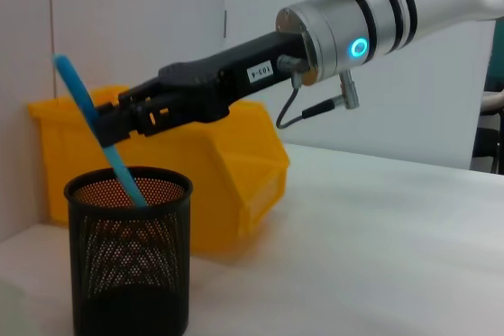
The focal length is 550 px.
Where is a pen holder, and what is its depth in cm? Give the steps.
Pixel: (128, 271)
Opposite edges: (70, 262), (189, 262)
Size in pixels = 189 - 70 = 119 px
Physical size: about 7.6 cm
Distance = focal length * physical size / size in pixels = 550 * 7.6 / 119 = 35.1 cm
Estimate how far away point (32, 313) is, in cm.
40.1
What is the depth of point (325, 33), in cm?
34.6
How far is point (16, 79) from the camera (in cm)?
49.5
